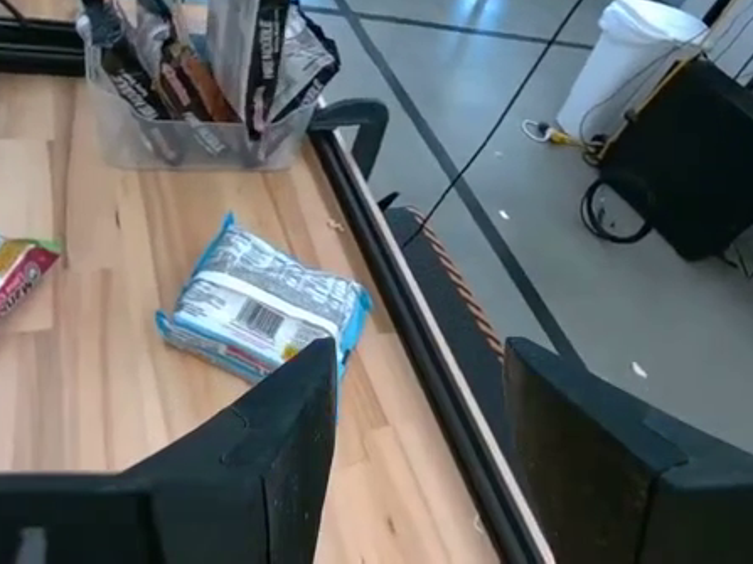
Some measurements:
Is the blue-white noodle packet at (261, 303) on the gripper's right or left side? Format: JSON

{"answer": "left"}

How far in the gripper's pointing direction does the blue-white noodle packet at (261, 303) lie beyond the fingertips (centimetres)? Format: JSON

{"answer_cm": 26.3}

